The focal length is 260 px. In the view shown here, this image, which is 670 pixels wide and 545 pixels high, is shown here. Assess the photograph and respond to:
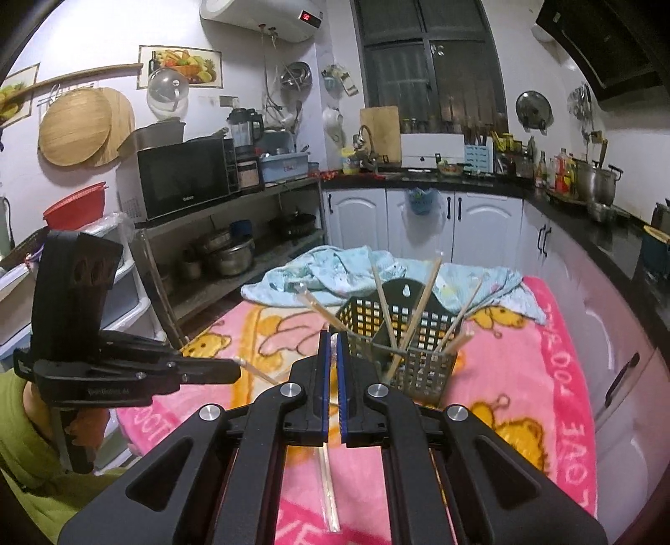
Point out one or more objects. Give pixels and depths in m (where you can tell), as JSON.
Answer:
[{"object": "microwave", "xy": [184, 180], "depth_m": 0.819}, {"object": "dark mesh utensil basket", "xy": [402, 340]}]

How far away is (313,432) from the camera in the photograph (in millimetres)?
65

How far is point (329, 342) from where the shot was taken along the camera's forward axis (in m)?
0.12

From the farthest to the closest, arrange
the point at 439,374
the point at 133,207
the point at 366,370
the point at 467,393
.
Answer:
the point at 133,207 > the point at 467,393 > the point at 439,374 > the point at 366,370

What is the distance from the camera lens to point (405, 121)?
1717 mm

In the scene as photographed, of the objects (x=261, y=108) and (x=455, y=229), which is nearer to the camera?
(x=455, y=229)

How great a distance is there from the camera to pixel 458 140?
5.085 feet

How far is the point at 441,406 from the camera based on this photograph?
0.32m

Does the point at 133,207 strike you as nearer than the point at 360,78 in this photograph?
Yes

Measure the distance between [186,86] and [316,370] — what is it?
1511 mm

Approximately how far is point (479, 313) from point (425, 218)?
1029 millimetres

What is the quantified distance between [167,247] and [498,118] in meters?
2.32

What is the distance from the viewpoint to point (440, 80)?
147.9 cm

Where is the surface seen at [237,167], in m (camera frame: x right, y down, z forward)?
(-0.437, -0.494, 1.051)

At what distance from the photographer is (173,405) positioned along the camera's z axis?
0.35m

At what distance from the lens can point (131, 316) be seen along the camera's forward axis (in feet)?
2.31

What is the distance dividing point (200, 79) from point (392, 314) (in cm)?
161.7

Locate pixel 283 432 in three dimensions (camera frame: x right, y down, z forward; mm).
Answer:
(-15, 46, 65)
